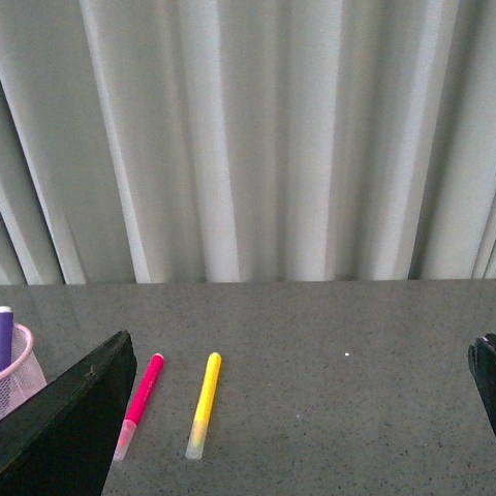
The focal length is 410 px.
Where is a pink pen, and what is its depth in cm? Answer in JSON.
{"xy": [141, 397], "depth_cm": 44.3}
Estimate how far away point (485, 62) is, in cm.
50.0
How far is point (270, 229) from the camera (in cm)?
67.9
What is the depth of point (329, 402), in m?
0.45
